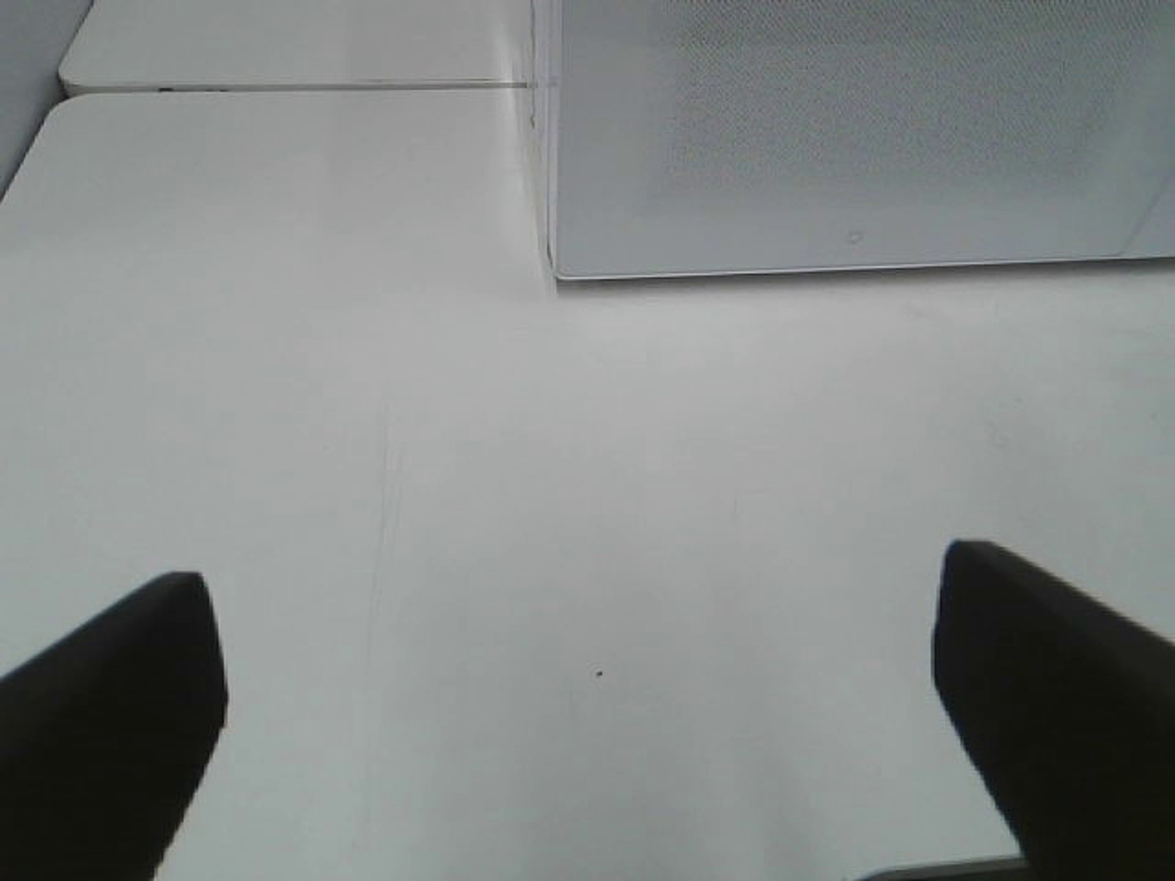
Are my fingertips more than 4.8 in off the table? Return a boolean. true
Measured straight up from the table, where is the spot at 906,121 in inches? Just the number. 4.4
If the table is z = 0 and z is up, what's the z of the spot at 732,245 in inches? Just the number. 1.3
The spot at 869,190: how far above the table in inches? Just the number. 2.7
